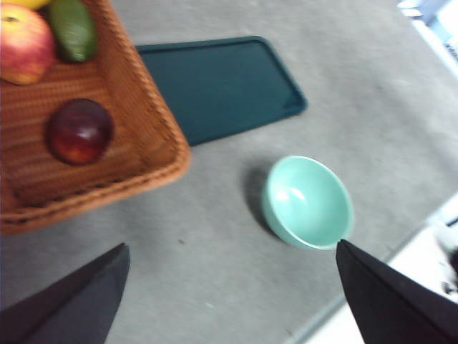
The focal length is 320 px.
Measured from the fingertips, the wicker basket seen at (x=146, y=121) is 11.0in away.
Measured from the fingertips, the plum is 9.5in away.
